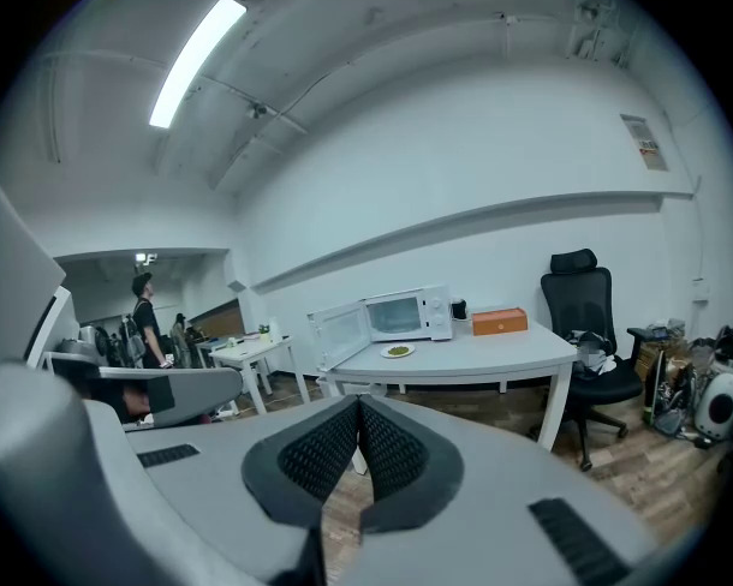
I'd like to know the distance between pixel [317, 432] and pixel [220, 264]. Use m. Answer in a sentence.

That's roughly 4.14 m.

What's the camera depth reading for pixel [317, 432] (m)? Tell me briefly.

Somewhere near 0.06 m.

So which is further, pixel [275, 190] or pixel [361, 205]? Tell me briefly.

Probably pixel [275, 190].

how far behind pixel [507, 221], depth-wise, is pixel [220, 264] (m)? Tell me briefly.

About 1.81 m.

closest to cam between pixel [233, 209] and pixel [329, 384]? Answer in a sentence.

The closer one is pixel [329, 384].

